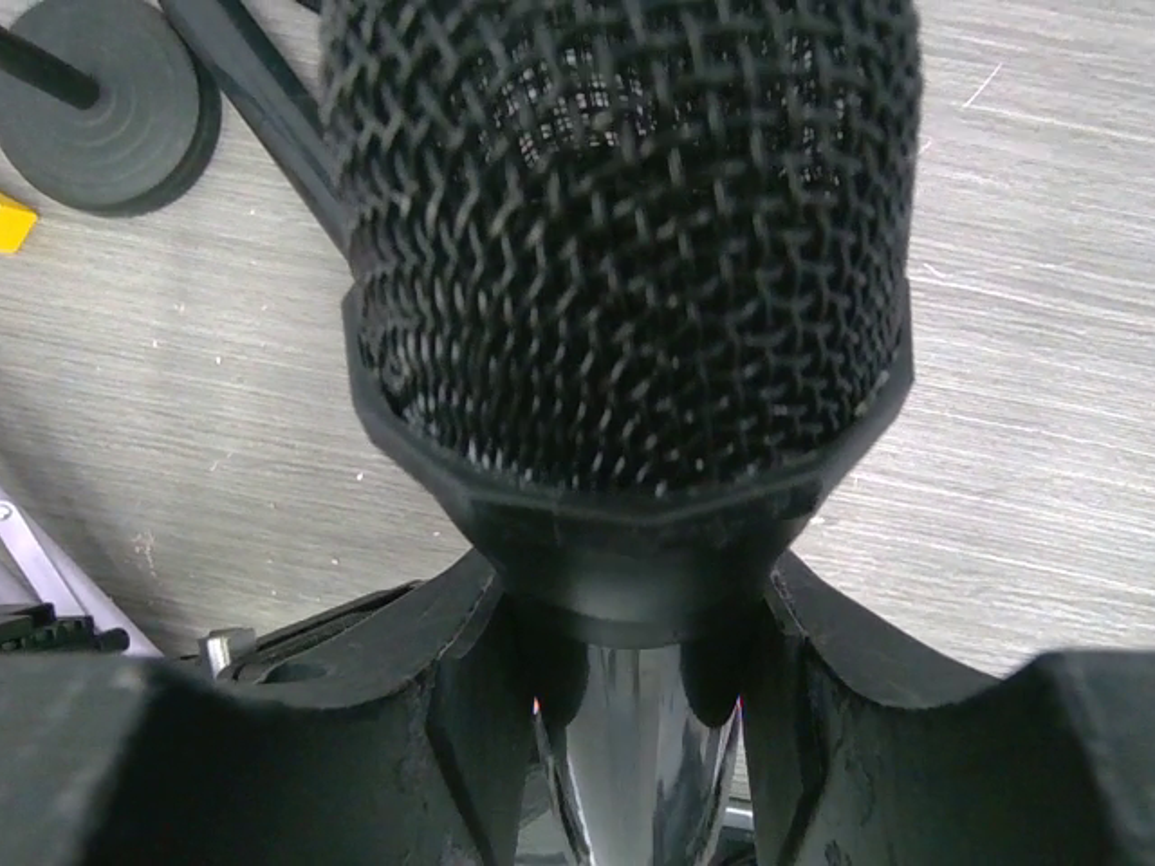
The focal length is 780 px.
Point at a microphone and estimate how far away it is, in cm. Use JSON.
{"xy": [625, 163], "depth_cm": 6.1}
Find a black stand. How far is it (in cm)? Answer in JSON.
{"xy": [100, 91], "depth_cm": 37.7}
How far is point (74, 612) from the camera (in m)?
0.377
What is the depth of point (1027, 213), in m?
0.394
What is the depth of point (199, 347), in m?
0.403
